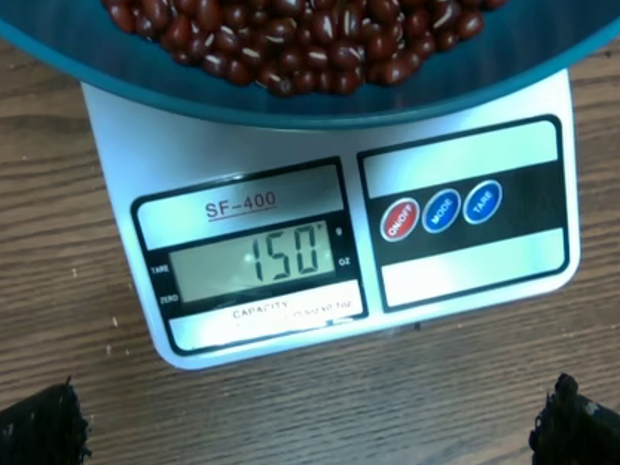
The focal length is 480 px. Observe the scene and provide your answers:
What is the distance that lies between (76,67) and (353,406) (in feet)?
0.508

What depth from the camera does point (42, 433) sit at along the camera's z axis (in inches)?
3.26

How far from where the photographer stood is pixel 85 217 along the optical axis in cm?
17.4

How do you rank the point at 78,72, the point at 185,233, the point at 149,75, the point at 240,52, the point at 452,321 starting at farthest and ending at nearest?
the point at 452,321, the point at 185,233, the point at 240,52, the point at 149,75, the point at 78,72

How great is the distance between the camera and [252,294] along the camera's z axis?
163 mm

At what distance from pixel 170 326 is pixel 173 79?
90 millimetres

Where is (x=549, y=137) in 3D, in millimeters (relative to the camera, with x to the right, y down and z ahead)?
(79, -31, 158)

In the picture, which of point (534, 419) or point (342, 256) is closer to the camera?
point (342, 256)

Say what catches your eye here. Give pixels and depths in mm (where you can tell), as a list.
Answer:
- bowl [289, 107]
- scale [335, 242]: 161 mm

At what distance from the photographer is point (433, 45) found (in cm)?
12.0

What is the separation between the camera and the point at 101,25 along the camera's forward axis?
0.356ft

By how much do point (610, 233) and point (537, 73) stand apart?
0.454 ft

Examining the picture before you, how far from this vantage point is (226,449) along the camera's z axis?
0.607 feet

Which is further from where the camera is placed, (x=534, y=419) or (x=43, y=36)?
(x=534, y=419)

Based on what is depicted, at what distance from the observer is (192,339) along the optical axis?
165mm

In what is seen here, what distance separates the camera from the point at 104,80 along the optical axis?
0.238 ft

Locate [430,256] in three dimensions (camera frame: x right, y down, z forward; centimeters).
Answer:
(4.1, 0.8, 16.4)

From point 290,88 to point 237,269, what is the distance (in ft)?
0.219
